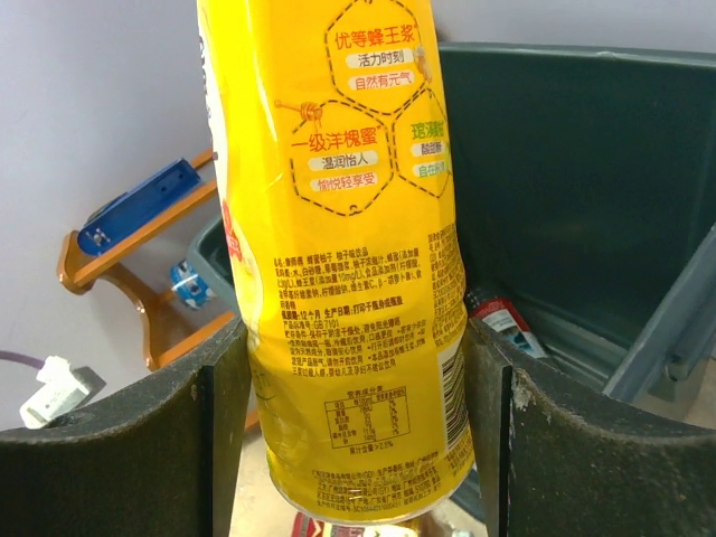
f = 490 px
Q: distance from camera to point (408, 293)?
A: Approximately 10.3 cm.
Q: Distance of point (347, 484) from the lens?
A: Approximately 11.2 cm.
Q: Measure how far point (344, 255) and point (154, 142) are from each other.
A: Approximately 57.6 cm.
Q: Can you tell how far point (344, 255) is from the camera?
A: Approximately 9.9 cm.
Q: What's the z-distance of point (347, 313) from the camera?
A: Approximately 10.1 cm.
